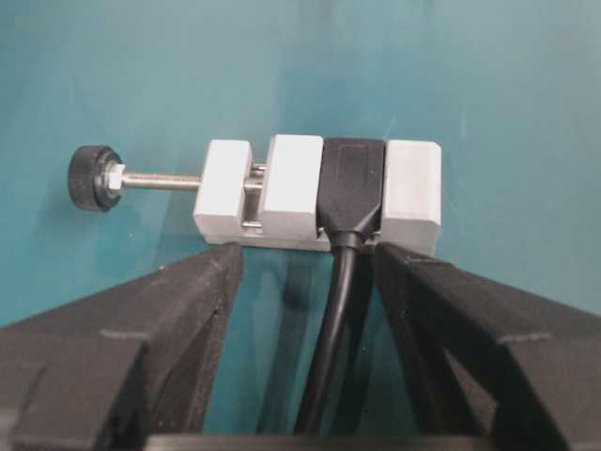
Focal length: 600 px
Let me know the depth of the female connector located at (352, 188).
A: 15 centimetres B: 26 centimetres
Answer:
A: 15 centimetres
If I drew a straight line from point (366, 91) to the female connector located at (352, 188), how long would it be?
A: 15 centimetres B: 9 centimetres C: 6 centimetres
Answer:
C: 6 centimetres
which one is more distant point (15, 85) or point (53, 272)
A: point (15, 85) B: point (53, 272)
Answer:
A: point (15, 85)
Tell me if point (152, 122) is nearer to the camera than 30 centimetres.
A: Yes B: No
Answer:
A: Yes
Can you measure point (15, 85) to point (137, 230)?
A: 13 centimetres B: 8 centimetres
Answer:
B: 8 centimetres
